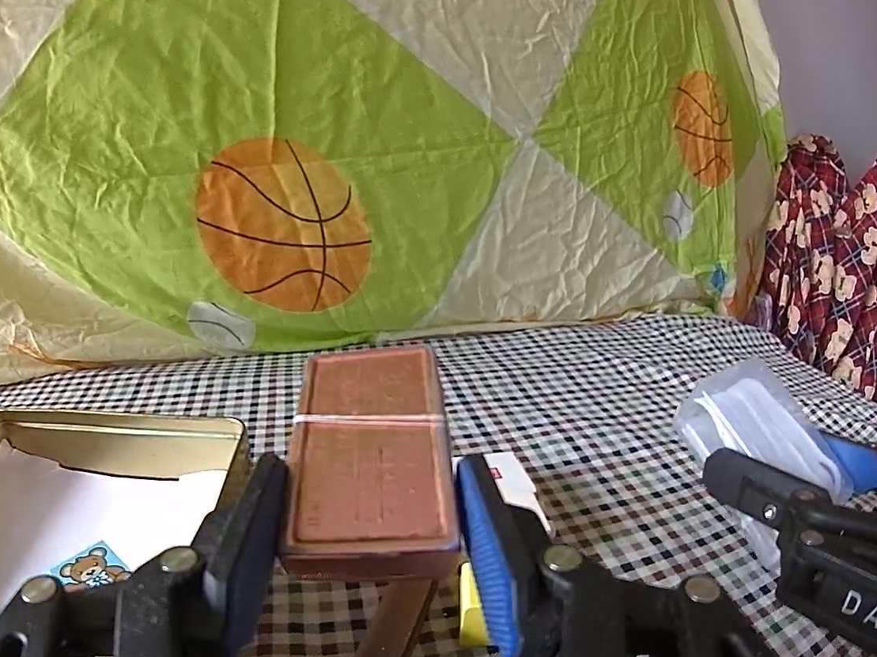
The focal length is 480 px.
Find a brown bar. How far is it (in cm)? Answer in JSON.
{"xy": [373, 490], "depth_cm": 11.2}
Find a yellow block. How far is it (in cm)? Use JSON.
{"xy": [474, 633], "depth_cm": 16.7}
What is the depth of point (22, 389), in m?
0.392
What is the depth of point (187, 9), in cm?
31.3
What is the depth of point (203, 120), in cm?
35.3
